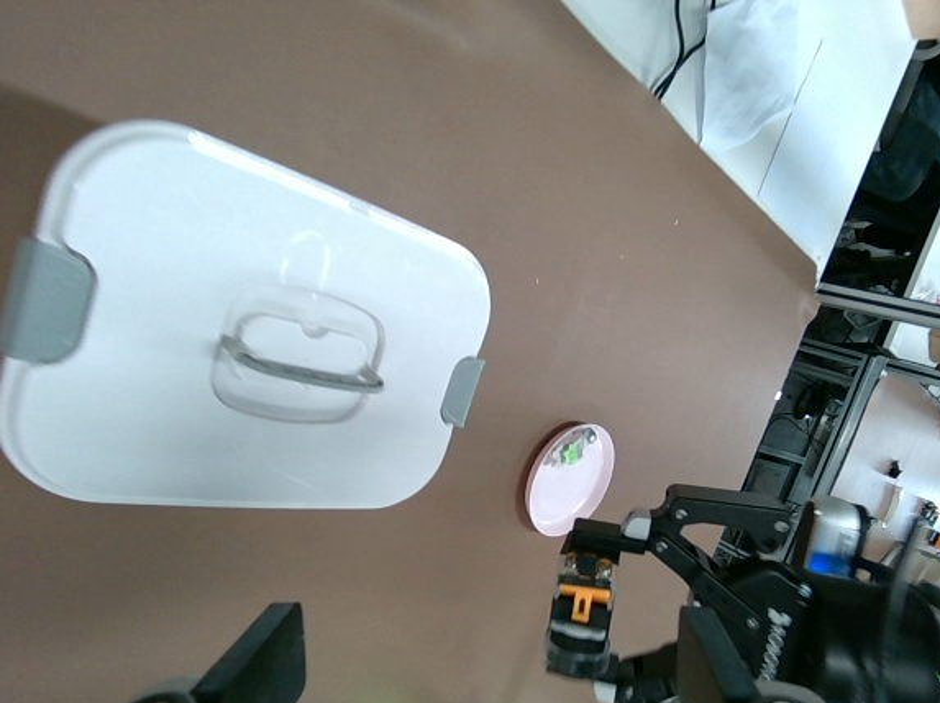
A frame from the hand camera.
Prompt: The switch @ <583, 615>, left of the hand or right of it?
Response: right

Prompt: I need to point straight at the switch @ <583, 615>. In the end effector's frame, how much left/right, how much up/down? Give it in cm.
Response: 3.6 centimetres to the right, 5.8 centimetres down

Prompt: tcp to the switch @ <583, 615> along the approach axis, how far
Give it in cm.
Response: approximately 14.7 centimetres

